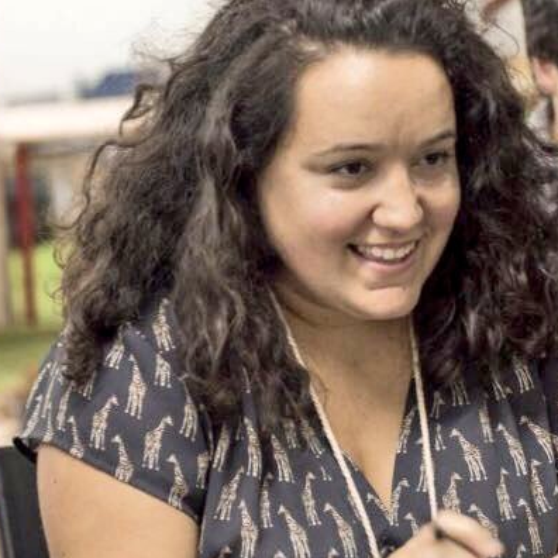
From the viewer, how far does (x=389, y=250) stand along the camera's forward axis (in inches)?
78.0

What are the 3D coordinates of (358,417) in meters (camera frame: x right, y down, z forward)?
(0.10, 0.17, 2.04)

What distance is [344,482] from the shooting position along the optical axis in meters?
1.96

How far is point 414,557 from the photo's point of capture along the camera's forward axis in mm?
1635

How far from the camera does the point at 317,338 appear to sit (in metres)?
2.08

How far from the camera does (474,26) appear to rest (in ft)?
7.01

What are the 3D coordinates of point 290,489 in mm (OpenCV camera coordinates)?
(14, 249, 1938)

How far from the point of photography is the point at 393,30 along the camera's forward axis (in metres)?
1.99

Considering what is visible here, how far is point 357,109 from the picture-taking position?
194 cm

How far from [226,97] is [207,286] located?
23 centimetres

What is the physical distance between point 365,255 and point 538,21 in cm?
125

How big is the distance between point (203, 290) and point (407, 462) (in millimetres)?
328

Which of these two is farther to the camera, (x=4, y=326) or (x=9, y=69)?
(x=9, y=69)

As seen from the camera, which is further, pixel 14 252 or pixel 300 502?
pixel 14 252

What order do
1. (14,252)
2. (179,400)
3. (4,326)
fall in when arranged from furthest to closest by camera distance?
(14,252), (4,326), (179,400)

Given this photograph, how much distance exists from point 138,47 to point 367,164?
0.46 metres

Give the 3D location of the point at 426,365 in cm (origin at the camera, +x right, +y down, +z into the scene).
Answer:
(19, 11, 210)

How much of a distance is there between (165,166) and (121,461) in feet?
1.35

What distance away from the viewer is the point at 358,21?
198 centimetres

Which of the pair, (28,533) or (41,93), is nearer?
(28,533)

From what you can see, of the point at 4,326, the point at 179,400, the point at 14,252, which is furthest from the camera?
the point at 14,252

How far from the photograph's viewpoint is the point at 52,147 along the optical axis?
317 inches

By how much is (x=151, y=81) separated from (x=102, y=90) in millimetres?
6767
